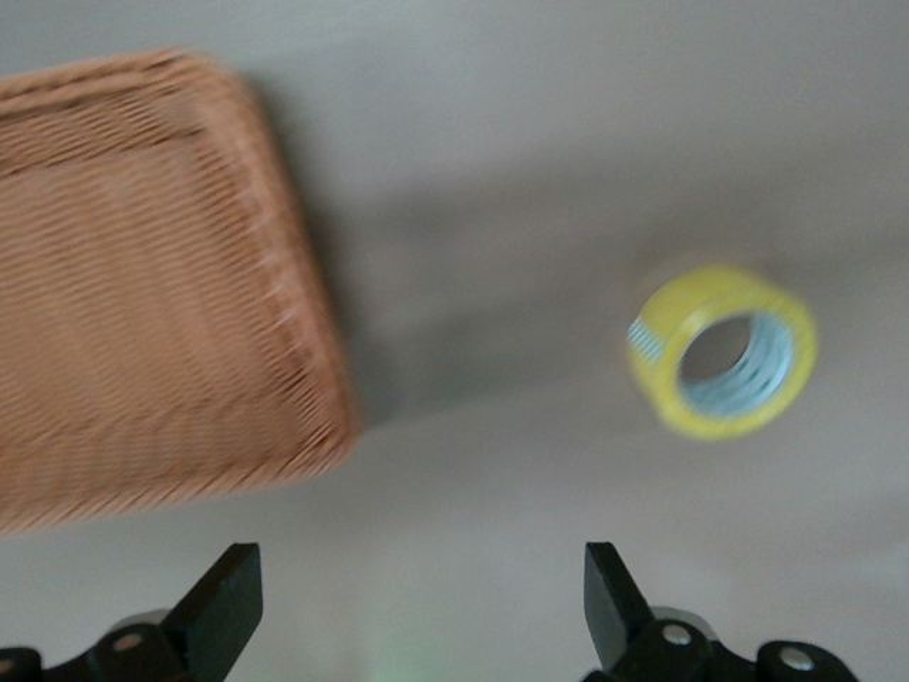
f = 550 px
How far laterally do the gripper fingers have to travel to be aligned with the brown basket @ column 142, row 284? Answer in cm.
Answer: 19.2 centimeters left, more or less.
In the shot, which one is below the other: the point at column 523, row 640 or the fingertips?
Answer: In the shot, the point at column 523, row 640 is below the fingertips.
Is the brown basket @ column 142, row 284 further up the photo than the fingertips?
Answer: Yes.
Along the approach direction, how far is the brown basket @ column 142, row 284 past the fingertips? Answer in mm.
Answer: About 192 millimeters along the axis.
